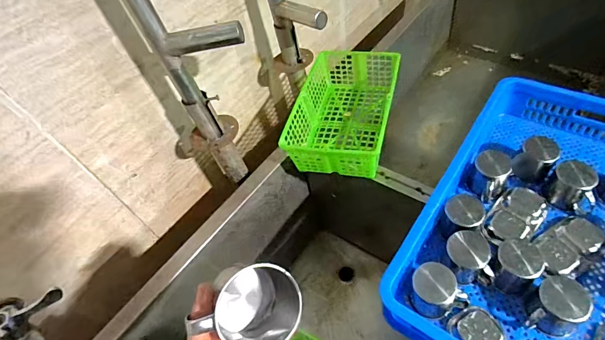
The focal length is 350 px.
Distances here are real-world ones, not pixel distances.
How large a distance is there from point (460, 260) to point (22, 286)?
78.6 centimetres

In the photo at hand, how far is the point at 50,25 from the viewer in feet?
1.853

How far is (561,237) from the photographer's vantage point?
556mm

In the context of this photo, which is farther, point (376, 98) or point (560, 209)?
point (376, 98)

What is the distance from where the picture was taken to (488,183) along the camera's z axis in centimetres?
61.5

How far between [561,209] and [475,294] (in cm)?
24.9

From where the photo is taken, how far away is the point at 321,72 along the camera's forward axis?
0.897 metres

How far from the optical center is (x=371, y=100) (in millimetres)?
889

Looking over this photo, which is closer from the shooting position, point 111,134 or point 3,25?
point 3,25

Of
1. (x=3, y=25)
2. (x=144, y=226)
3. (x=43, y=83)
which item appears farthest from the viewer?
(x=144, y=226)

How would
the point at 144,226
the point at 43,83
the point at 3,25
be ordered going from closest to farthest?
1. the point at 3,25
2. the point at 43,83
3. the point at 144,226

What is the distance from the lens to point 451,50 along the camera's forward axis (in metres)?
1.370

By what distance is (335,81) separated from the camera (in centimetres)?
93.7

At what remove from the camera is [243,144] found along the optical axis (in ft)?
3.274

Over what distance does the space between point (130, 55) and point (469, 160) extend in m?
0.681

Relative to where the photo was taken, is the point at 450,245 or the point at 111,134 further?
the point at 111,134

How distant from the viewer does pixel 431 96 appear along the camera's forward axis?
1.349 metres

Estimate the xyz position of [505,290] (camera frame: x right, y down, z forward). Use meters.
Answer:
(0.335, 0.198, 0.539)

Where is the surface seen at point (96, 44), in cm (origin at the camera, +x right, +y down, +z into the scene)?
(-34.4, -21.2, 62.6)

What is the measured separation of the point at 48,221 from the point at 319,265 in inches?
24.89

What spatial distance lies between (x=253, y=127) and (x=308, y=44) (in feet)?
1.003

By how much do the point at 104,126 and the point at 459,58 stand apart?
119.7 cm

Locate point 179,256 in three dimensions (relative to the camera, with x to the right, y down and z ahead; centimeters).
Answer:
(-24.0, 17.2, 71.4)
